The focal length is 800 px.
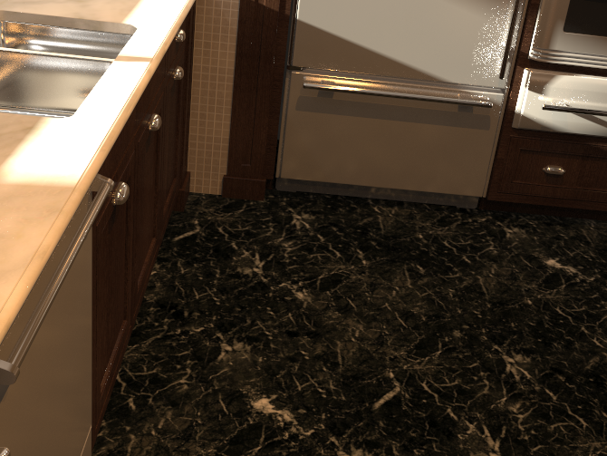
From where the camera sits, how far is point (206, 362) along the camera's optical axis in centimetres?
247

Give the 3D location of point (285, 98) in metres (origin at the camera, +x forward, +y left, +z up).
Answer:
(3.23, 0.07, 0.53)

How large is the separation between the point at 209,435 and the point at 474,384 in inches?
32.6

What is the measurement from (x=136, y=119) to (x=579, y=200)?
2.13m

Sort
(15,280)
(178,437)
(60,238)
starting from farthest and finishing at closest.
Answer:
(178,437), (60,238), (15,280)

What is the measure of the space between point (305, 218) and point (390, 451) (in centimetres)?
129

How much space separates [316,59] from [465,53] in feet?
1.94

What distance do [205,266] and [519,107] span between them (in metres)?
1.42

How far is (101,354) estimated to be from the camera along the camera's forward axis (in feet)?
6.65

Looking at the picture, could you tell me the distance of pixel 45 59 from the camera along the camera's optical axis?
2127mm

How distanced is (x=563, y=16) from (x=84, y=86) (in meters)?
1.86

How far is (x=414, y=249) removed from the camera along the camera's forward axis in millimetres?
3185

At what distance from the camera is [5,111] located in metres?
2.19

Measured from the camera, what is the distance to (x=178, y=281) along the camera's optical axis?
2828 millimetres

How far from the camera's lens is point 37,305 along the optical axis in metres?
1.26

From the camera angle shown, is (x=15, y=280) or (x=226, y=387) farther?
(x=226, y=387)

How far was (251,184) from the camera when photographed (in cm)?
338

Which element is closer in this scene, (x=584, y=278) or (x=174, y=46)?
(x=174, y=46)

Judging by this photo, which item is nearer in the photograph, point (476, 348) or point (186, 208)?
point (476, 348)

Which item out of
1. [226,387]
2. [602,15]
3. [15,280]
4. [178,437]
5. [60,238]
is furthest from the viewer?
[602,15]

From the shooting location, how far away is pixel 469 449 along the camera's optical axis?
226 centimetres

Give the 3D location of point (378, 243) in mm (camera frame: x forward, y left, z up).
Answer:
(3201, -299, -60)

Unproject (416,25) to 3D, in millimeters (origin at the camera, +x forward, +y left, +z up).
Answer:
(3055, -441, 789)
